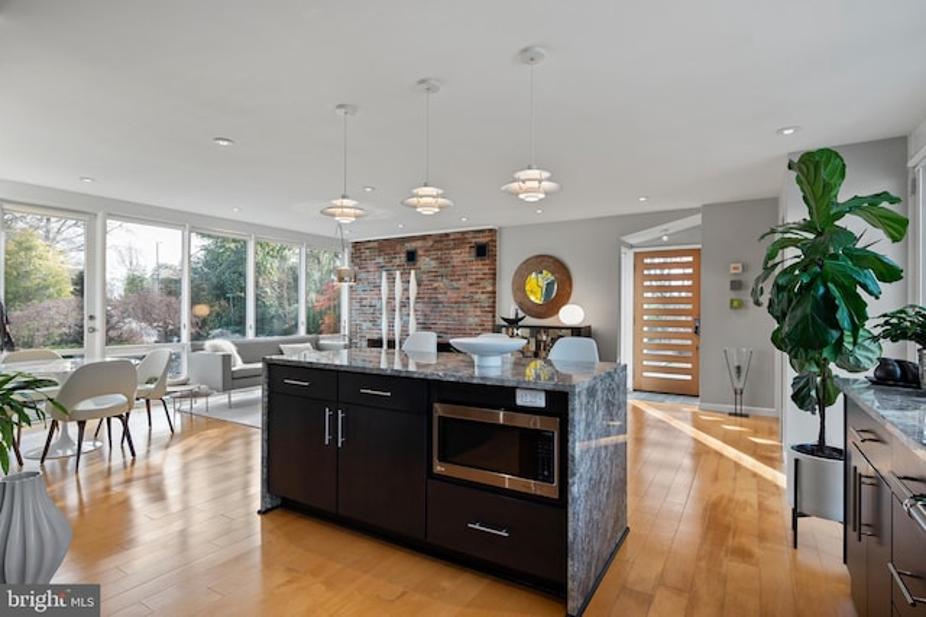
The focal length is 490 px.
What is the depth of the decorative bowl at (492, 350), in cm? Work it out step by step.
Opposite edges: (449, 342), (526, 342)
True size ~ 39.4 cm
Size in the image = 526 - 449 = 77 px
Depth = focal length * true size / size in the image = 490 * 39.4 / 77 = 250.7 cm
